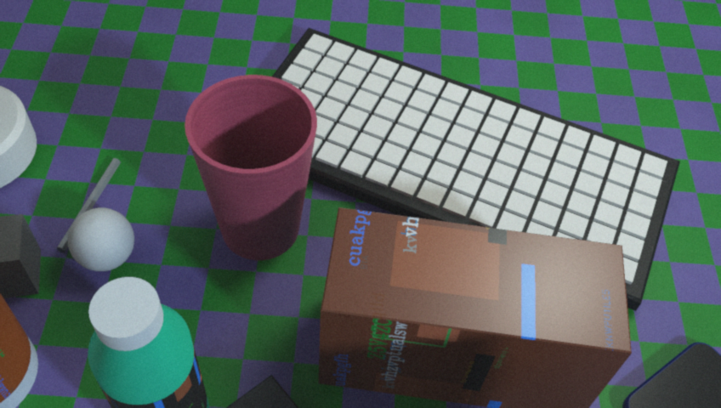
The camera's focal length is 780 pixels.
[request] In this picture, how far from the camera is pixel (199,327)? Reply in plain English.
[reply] Looks like 483 millimeters.
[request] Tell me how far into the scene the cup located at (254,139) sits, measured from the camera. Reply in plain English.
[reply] Its depth is about 498 millimeters.
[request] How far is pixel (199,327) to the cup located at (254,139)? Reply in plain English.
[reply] Close to 122 millimeters.
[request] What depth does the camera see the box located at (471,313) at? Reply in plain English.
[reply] It's about 394 millimeters away.
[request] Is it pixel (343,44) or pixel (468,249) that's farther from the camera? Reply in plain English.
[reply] It would be pixel (343,44).
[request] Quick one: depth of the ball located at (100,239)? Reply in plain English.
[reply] Its depth is about 474 millimeters.
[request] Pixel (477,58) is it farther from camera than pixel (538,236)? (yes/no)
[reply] Yes
